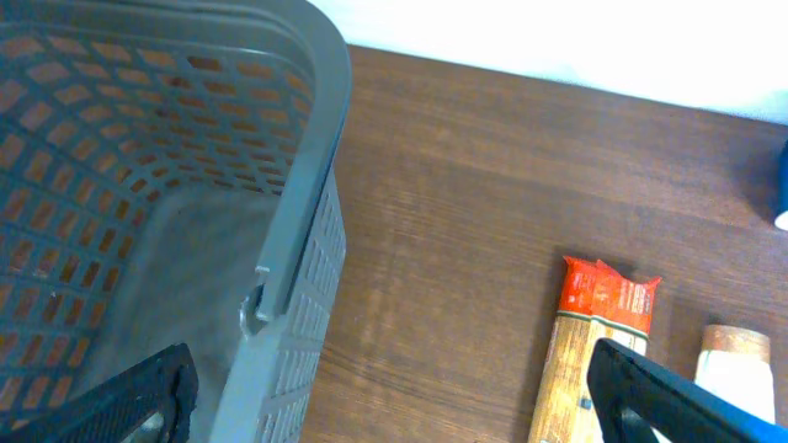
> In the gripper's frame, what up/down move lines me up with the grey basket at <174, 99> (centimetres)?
Up by 2.2 cm.
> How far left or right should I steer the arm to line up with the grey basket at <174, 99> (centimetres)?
Left by 17.4 cm.
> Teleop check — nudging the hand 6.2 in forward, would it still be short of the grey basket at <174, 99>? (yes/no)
Yes.
